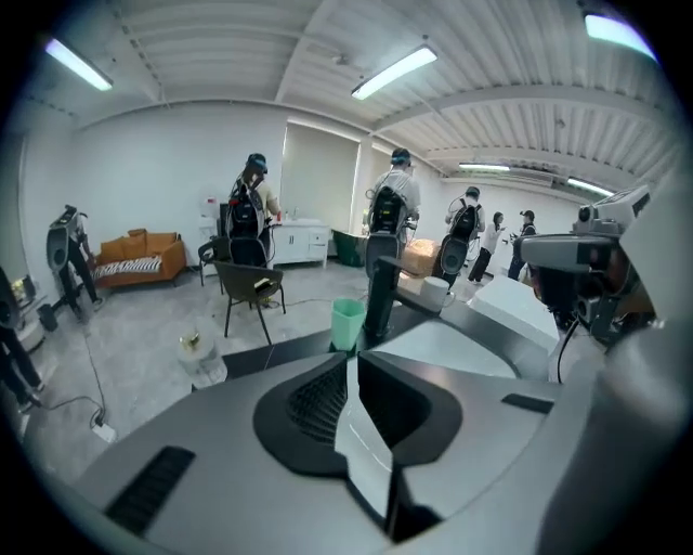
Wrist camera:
[request] Point to a green cup. Answer in JSON.
[reply] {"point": [347, 324]}
[request] Depth to pixel 314,191, please. (Unit: m) A rough figure will do. Answer in JSON.
[reply] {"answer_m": 2.8}
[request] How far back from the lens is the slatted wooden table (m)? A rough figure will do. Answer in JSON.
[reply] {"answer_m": null}
